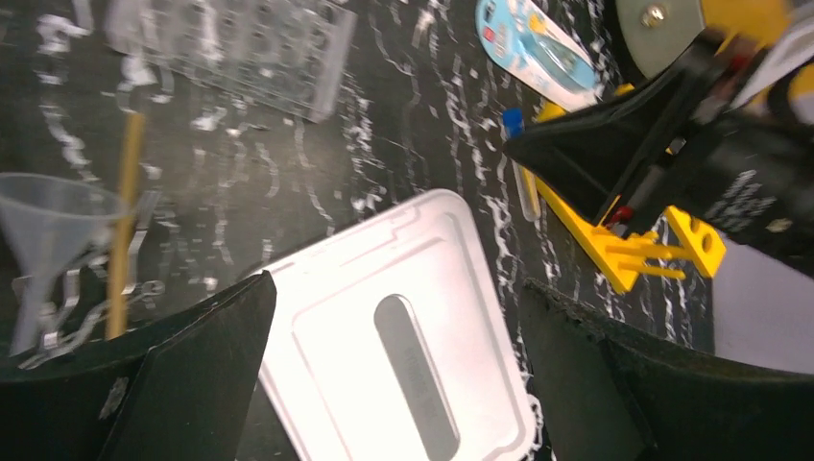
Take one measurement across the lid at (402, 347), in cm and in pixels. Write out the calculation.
Actual span: about 21.9 cm
Endpoints: (265, 389), (502, 317)
Apparent span = sqrt((502 - 265)^2 + (389 - 317)^2) = 248 px
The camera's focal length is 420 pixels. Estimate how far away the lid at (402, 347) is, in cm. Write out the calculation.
Distance = focal length * actual span / apparent span = 420 * 21.9 / 248 = 37.1 cm
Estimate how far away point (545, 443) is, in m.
0.455
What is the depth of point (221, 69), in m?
0.281
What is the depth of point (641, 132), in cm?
20.4
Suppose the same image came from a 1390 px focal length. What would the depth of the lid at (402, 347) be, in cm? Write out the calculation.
Distance = focal length * actual span / apparent span = 1390 * 21.9 / 248 = 122.7 cm
